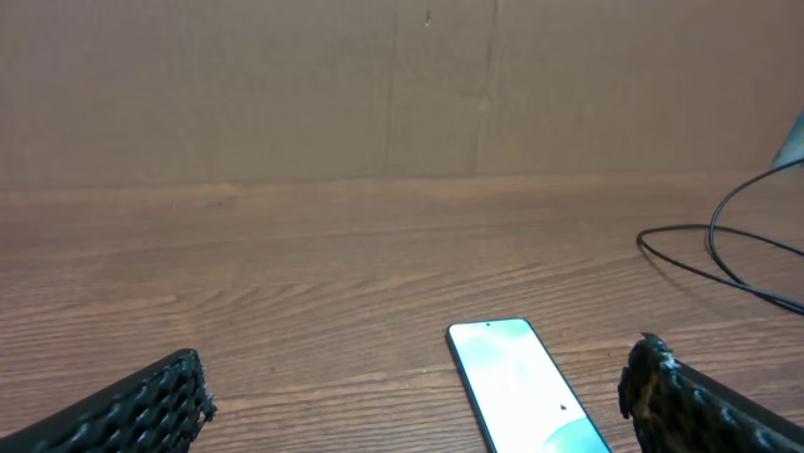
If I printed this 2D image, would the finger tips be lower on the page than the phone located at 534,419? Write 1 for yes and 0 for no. 0
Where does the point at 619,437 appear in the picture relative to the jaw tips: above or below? below
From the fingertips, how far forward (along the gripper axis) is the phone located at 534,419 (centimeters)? 12.0
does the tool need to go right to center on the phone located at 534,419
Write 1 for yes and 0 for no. 1
